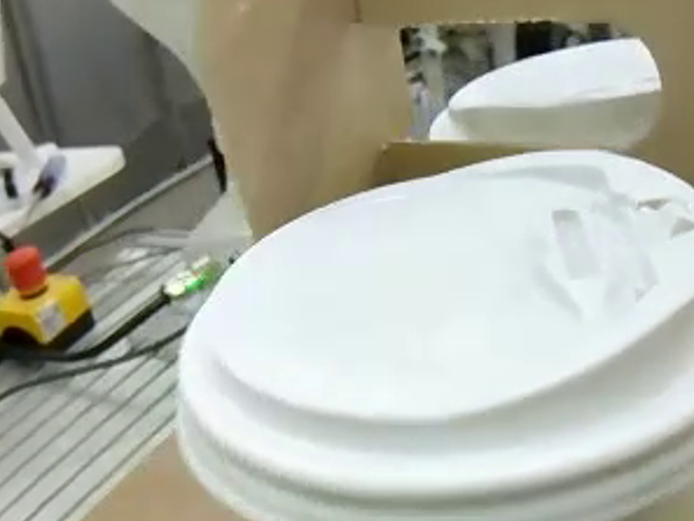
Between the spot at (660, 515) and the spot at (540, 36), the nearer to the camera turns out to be the spot at (660, 515).
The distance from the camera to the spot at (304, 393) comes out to 98 mm.
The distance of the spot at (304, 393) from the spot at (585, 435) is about 33 mm.
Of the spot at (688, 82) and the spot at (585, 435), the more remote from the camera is the spot at (688, 82).
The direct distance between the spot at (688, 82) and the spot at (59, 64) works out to 3273 mm.
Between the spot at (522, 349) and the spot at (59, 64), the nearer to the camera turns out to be the spot at (522, 349).
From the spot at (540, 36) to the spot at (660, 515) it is 2148 mm.
